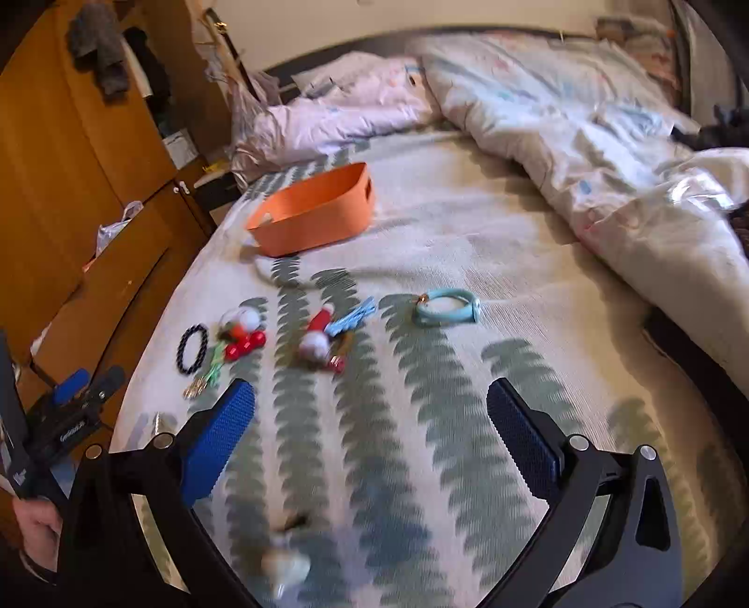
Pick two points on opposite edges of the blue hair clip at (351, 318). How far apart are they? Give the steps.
Physical span ≈ 5.8 cm
Edge pixels: (327, 335), (375, 304)
Span in pixels = sqrt((375 - 327)^2 + (335 - 304)^2) = 57 px
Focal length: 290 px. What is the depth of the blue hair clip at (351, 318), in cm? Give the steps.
Distance = focal length * physical span / span in pixels = 290 * 5.8 / 57 = 29.5 cm
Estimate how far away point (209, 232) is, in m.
1.55
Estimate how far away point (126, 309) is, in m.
0.77
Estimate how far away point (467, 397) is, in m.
0.19
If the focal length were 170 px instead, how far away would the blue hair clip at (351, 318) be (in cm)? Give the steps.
Distance = focal length * physical span / span in pixels = 170 * 5.8 / 57 = 17.3 cm
